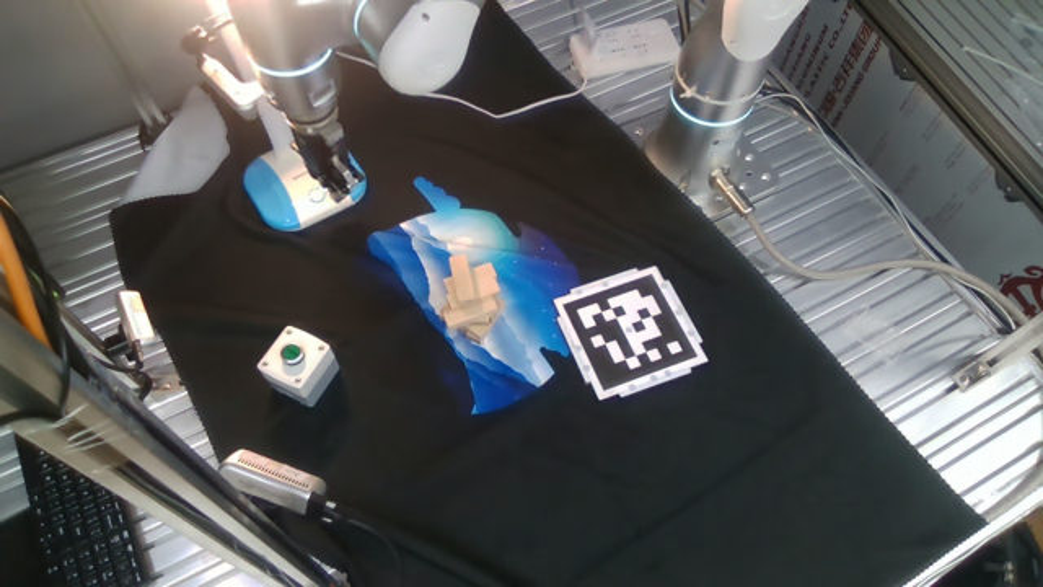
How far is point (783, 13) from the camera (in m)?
0.92
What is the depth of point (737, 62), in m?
0.98
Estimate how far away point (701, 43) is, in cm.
99.3
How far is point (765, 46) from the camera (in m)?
0.97
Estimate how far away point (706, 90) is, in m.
1.04
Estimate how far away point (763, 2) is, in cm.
88.6
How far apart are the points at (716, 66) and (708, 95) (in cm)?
5.3
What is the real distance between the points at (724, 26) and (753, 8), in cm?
5.2
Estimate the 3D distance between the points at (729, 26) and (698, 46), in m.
0.07
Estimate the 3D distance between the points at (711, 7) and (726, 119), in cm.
18.3
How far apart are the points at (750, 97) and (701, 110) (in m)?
0.07
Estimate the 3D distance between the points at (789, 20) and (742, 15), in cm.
8.0
